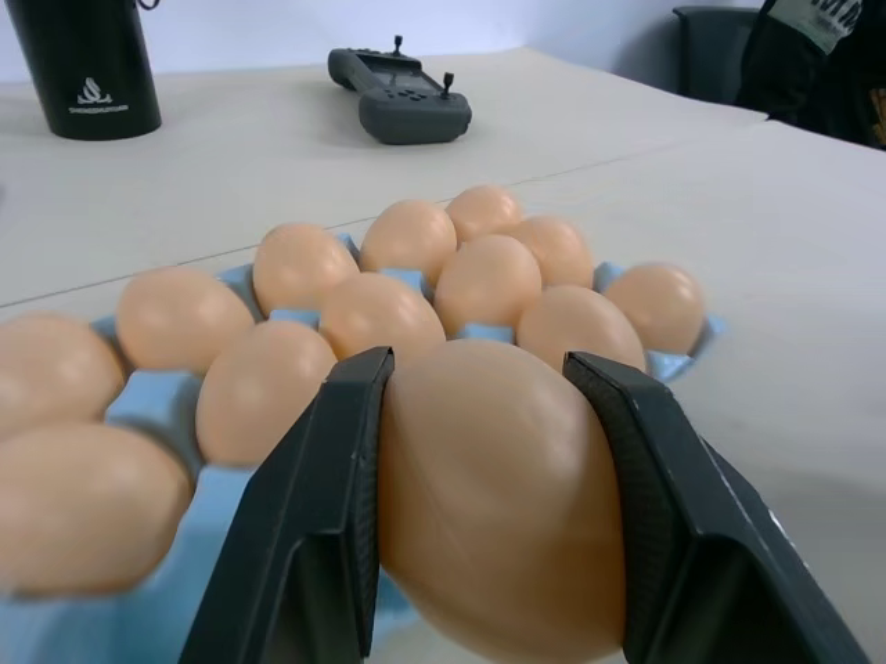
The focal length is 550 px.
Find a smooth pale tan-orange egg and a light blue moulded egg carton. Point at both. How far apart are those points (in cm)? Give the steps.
Smooth pale tan-orange egg: pixel (259, 386), depth: about 14.7 cm
Light blue moulded egg carton: pixel (72, 639), depth: about 11.0 cm
Offset across the image: about 5.5 cm
Depth offset = 14.7 - 11.0 = 3.7 cm
Total distance = sqrt(offset across the image^2 + depth offset^2) = sqrt(5.5^2 + 3.7^2) = 6.6 cm
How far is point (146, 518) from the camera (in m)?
0.128
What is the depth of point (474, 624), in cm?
7.0
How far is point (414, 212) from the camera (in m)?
0.232
